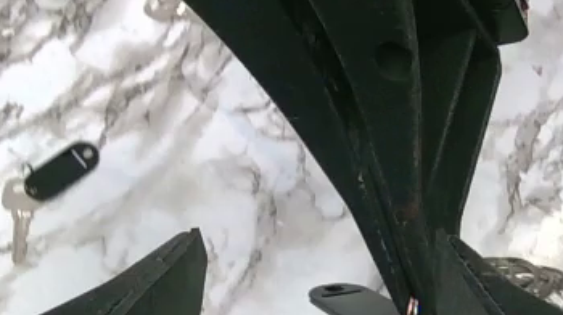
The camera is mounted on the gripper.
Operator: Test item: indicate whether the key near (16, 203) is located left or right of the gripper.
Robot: Left.
